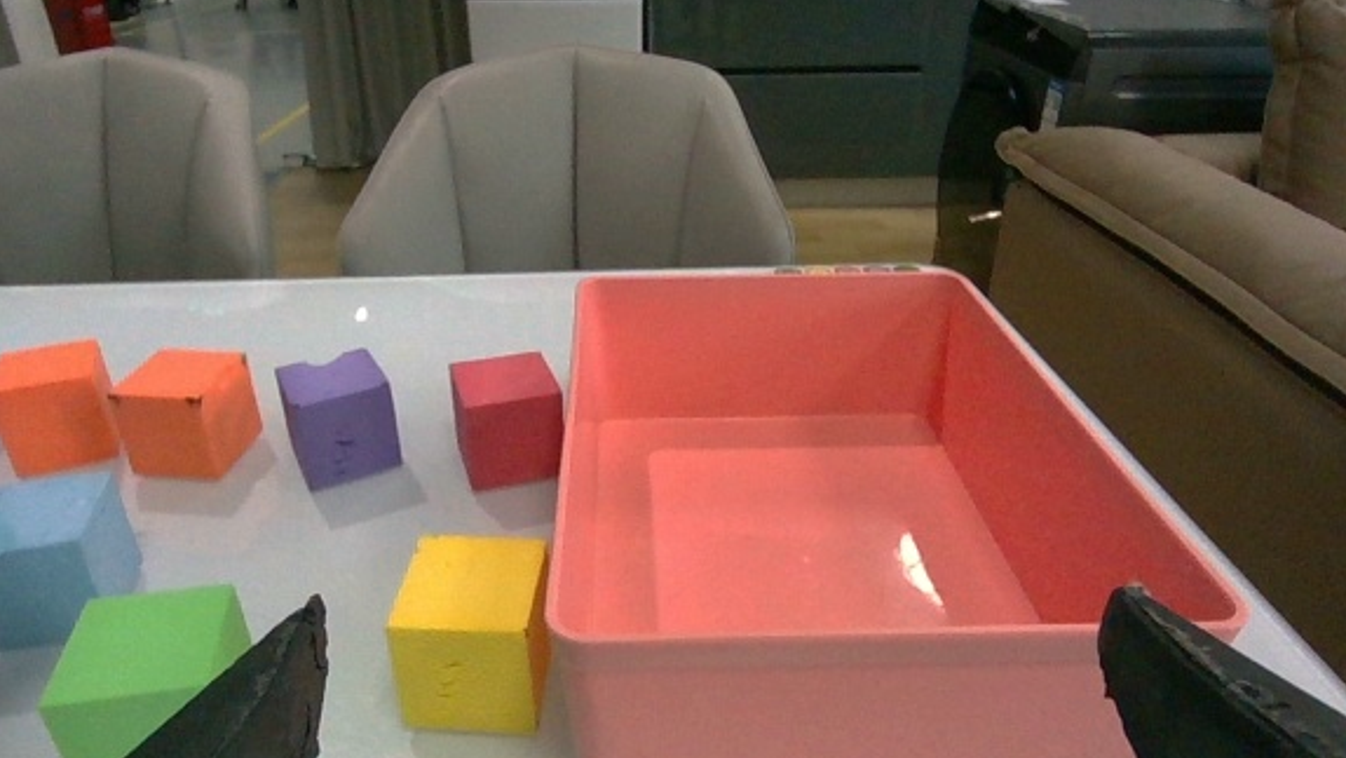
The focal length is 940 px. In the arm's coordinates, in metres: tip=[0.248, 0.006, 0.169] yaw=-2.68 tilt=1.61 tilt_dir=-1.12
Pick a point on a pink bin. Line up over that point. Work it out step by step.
Pink bin: at (880, 648)
Going straight down, the gripper lands: below the image
Offset right in the image ≈ 0.083 m
Offset up in the image ≈ 0.164 m
Image right, in the arm's axes = (cos(yaw), sin(yaw)) = (cos(-2.68), sin(-2.68)) = (-0.895, -0.445)
Image up, in the arm's axes = (-sin(yaw), cos(yaw)) = (0.445, -0.895)
Move = offset right · image right + offset up · image up = 0.083 · (-0.895, -0.445) + 0.164 · (0.445, -0.895) = (-0.001, -0.184) m
New position = tip + move = (0.248, 0.006) + (-0.001, -0.184) = (0.247, -0.178) m
Distance to move = √((-0.001)² + (-0.184)²) = 0.184 m
Lined up already (within 0.02 m)? 0.184 ≥ 0.02, so no
